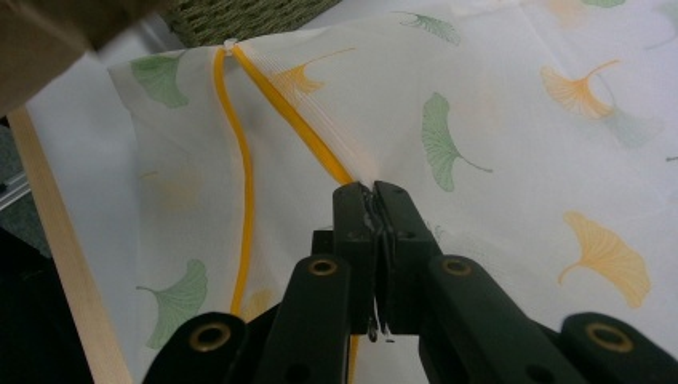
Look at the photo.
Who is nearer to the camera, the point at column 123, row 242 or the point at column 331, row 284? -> point at column 331, row 284
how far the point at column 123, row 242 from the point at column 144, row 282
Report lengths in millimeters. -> 37
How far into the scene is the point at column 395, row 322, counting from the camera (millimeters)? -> 79
